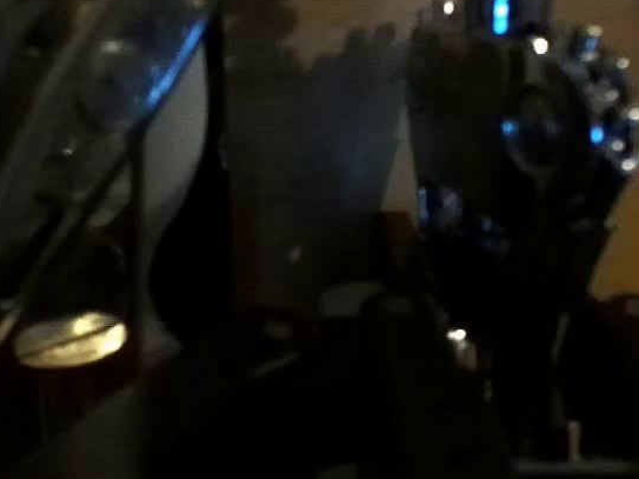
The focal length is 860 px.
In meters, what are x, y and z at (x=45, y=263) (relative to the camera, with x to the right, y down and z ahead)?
(-0.034, 0.003, 0.106)

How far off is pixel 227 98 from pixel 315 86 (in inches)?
0.67

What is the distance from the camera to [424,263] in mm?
145

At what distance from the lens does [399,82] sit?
15.9 cm

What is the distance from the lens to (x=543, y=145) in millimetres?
118

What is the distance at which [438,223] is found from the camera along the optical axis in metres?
0.139

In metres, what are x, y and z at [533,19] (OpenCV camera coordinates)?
(0.030, -0.031, 0.120)

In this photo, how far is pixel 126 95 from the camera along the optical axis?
4.12 inches

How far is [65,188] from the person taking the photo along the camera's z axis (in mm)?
104

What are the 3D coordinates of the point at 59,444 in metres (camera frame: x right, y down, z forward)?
(-0.029, 0.023, 0.098)

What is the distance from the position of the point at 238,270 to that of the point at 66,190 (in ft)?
0.180

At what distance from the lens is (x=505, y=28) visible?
0.120 m

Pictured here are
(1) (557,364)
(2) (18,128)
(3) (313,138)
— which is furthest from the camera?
(3) (313,138)

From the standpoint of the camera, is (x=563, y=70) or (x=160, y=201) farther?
(x=160, y=201)

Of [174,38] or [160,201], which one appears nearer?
[174,38]

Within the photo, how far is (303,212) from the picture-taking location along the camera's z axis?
15.8 centimetres

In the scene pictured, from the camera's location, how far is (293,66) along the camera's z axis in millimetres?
148

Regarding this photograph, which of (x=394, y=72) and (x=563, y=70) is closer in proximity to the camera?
(x=563, y=70)

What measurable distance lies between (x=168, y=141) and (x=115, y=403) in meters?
0.046

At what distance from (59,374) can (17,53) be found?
4.8cm

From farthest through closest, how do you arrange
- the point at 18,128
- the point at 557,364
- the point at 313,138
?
the point at 313,138 > the point at 557,364 > the point at 18,128

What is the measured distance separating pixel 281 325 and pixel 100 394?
3.4 centimetres

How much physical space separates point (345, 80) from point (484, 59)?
3.7 centimetres
